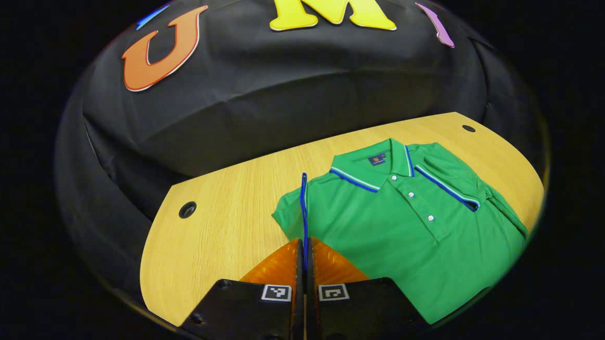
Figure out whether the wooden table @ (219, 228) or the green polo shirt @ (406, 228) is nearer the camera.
the green polo shirt
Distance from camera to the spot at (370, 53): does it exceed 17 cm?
yes
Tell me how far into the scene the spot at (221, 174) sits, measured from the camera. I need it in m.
0.389 m
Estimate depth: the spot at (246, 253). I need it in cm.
18.9 cm
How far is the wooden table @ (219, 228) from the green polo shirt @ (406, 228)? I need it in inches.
10.9 in
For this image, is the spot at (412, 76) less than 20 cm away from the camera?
no
